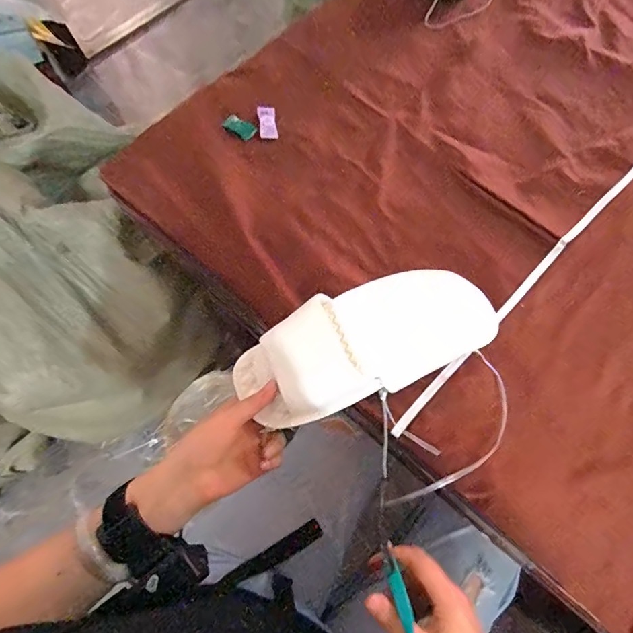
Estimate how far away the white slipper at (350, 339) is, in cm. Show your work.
Opposite edges: (234, 388), (486, 298)
True size across the line of sight ≈ 25.5 cm
Size in pixels = √((486 − 234)² + (388 − 298)²) = 268 px
Focal length ≈ 430 px
Distance = focal length × true size / size in pixels = 430 × 25.5 / 268 = 40.9 cm
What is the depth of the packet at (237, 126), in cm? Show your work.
Opposite edges: (225, 119), (254, 136)
True size across the line of sight ≈ 4.4 cm
Size in pixels = √((254 − 225)² + (136 − 119)²) = 34 px
Distance = focal length × true size / size in pixels = 430 × 4.4 / 34 = 55.6 cm
